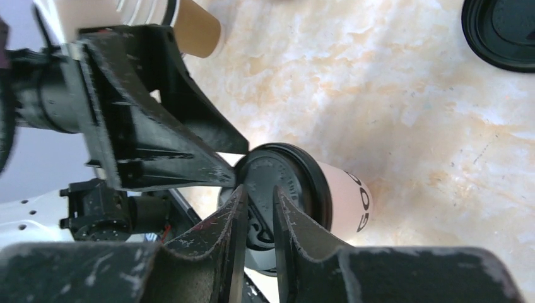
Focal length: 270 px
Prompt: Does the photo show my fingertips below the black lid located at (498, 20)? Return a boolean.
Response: True.

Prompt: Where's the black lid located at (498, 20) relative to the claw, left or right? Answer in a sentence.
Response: Relative to my fingers, the black lid located at (498, 20) is on my right.

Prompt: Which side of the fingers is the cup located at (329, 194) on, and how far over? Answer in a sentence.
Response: The left/right displacement of the cup located at (329, 194) relative to the tool tip is 4.2 centimetres to the right.

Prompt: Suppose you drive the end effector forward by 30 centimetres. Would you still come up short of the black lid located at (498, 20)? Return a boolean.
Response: false

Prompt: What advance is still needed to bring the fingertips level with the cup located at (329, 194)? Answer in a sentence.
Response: The approach-axis offset between the TCP and the cup located at (329, 194) is 0.8 centimetres.

